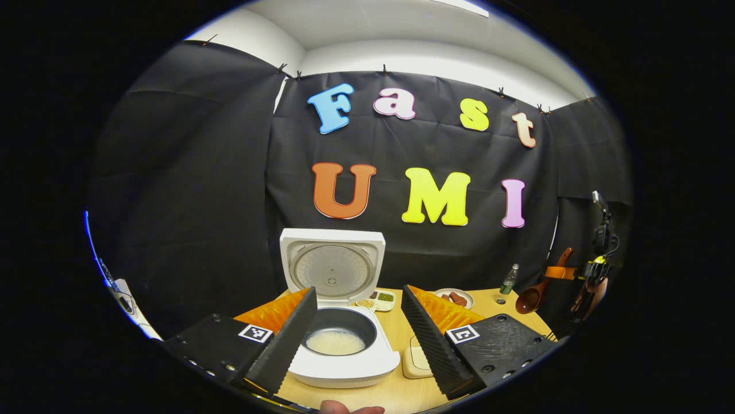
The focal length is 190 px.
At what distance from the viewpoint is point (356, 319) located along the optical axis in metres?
0.43

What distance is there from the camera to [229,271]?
2.261 ft

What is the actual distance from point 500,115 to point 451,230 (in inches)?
33.65

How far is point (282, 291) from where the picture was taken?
99.7 cm

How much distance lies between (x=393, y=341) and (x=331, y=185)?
2.810 feet

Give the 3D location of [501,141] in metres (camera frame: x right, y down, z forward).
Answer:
(0.758, -0.435, 0.760)

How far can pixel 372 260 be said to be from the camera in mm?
438

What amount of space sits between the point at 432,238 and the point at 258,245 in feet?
3.10

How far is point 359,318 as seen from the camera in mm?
431

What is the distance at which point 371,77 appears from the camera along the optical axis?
0.85 meters

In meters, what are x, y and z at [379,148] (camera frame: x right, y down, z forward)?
(0.070, -0.360, 0.913)

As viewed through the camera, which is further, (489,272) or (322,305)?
(489,272)

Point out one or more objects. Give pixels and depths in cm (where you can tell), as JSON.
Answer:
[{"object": "divided condiment dish", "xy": [376, 299], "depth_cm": 72.0}, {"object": "small bottle", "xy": [506, 280], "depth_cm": 64.3}, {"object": "white rice cooker", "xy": [344, 362]}, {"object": "wooden spoon", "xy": [531, 299]}, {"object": "pale square dish", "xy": [417, 362]}]

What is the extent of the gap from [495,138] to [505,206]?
43.7cm

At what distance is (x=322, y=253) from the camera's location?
410 millimetres

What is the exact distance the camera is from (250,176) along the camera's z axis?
2.617 ft

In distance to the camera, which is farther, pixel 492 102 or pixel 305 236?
pixel 492 102

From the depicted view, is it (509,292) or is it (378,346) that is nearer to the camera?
(378,346)
